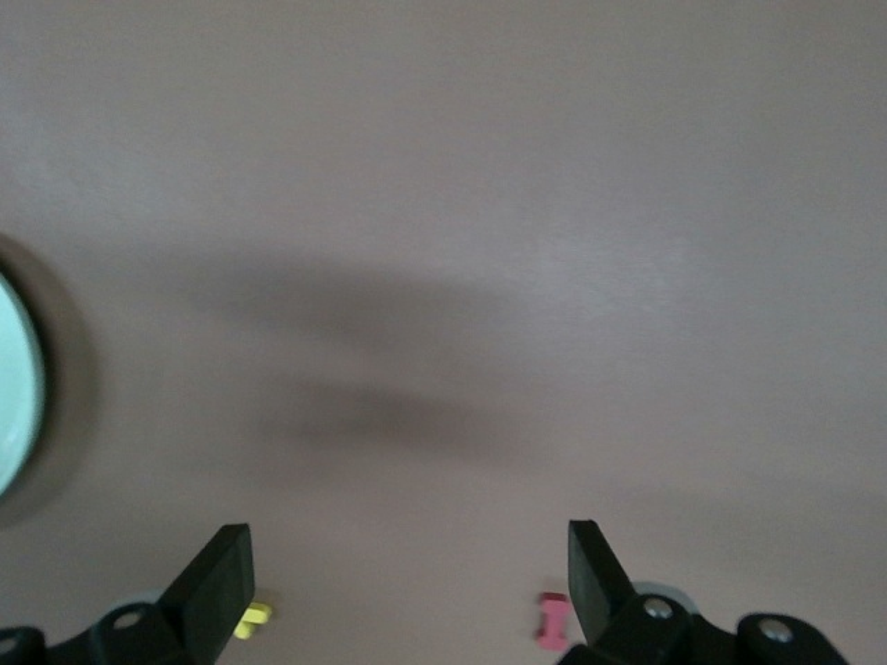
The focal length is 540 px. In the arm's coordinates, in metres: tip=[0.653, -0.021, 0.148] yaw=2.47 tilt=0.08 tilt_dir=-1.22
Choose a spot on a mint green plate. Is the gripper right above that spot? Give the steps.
Mint green plate: at (22, 374)
Spot straight below the gripper: (442, 416)
Gap right in the image ~ -0.249 m
Gap up in the image ~ 0.027 m
Image right, in the arm's axes = (cos(yaw), sin(yaw)) = (cos(2.47), sin(2.47)) = (-0.783, 0.622)
Image up, in the arm's axes = (-sin(yaw), cos(yaw)) = (-0.622, -0.783)
Move = gap right * image right + gap up * image up = -0.249 * (-0.783, 0.622) + 0.027 * (-0.622, -0.783) = (0.178, -0.176) m
New position = tip + move = (0.653, -0.021) + (0.178, -0.176) = (0.831, -0.197) m
Distance to move = sqrt(0.178**2 + (-0.176)**2) = 0.250 m
Lined up (within 0.02 m)? 0.250 >= 0.02, so no
